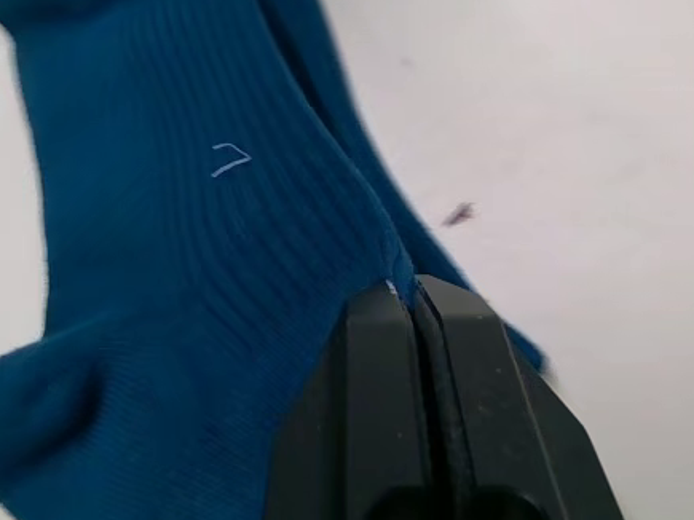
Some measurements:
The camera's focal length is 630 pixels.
Operator: Range to the spot at (565,165) (meters)? No need to be exact.
Robot: I'd say 0.14 m.
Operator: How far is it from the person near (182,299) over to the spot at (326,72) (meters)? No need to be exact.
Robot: I don't see any person in this image.
Operator: sock visible?
Robot: yep
